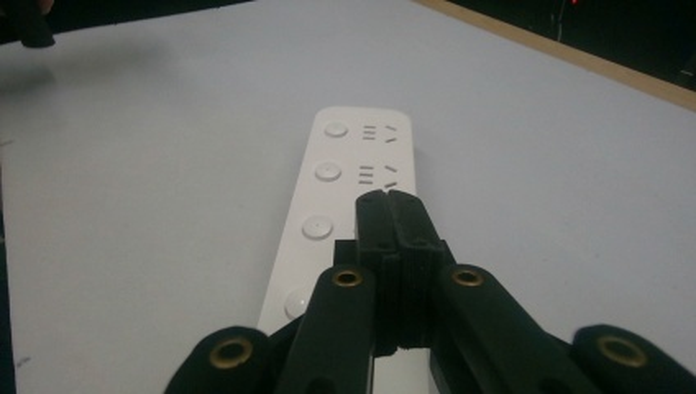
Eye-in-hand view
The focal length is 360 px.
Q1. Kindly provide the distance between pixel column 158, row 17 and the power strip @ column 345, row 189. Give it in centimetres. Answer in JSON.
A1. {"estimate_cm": 43.2}

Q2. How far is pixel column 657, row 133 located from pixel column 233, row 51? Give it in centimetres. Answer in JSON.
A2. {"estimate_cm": 41.7}

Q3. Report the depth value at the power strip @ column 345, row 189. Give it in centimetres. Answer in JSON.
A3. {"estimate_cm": 20.1}

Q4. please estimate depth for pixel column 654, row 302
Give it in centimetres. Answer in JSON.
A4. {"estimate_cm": 19.1}

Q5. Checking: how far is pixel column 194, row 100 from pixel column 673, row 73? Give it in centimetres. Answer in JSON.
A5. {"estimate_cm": 195.7}

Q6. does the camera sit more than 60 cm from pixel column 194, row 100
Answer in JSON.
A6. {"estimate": false}

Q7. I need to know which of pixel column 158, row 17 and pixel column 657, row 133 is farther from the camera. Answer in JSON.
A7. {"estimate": "pixel column 158, row 17"}

